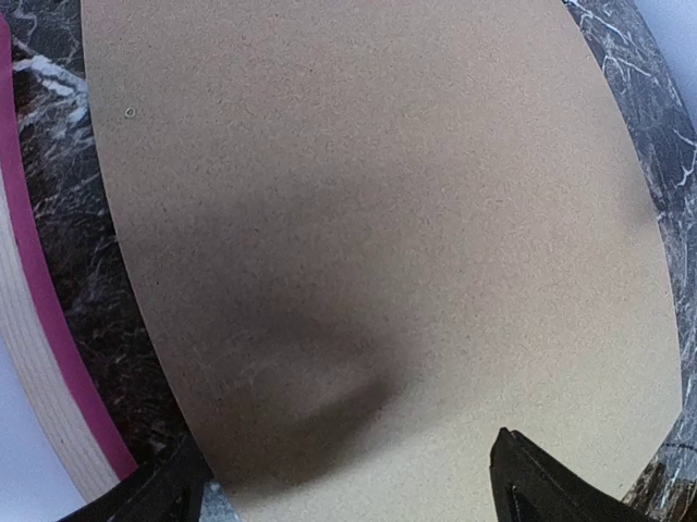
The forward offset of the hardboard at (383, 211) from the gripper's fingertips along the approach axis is 63 mm.
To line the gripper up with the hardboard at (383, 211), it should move 13 mm to the right and 51 mm up.
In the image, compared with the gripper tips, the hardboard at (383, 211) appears higher.
